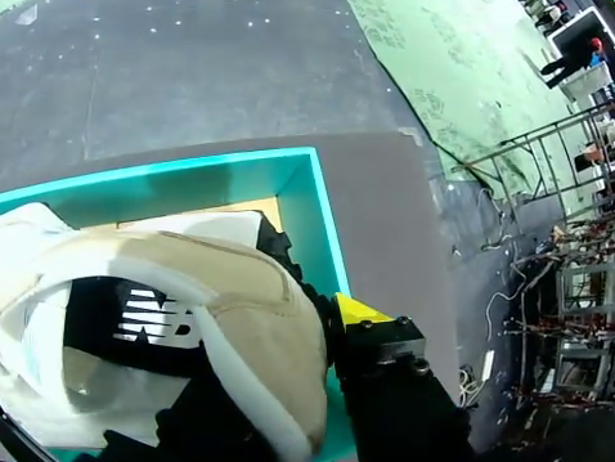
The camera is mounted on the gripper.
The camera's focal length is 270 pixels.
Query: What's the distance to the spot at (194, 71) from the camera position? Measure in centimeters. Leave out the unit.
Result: 106.0
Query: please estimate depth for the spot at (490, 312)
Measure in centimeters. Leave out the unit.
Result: 153.7
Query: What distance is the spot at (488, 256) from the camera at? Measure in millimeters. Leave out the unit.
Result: 1583
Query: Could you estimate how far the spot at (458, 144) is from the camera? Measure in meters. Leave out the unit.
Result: 1.632
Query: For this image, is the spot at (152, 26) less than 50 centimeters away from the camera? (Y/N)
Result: N
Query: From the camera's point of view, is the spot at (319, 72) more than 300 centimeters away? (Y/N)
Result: N
